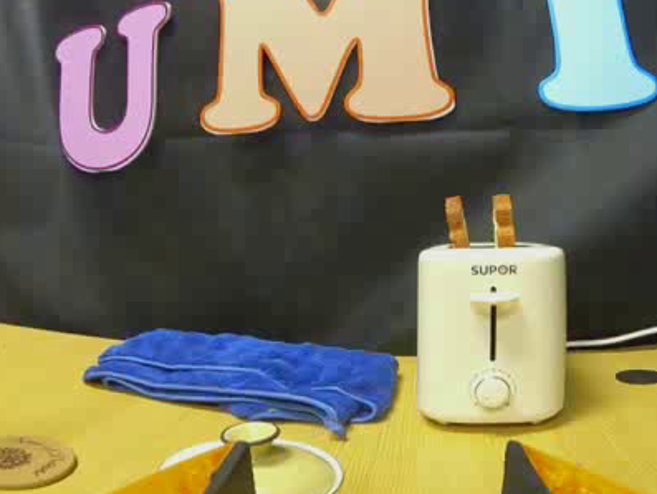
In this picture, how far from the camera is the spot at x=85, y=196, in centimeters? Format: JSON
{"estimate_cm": 84.0}
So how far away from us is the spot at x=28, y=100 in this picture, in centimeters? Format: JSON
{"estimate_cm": 85.5}
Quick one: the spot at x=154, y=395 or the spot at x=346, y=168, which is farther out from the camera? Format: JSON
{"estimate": "spot at x=346, y=168"}
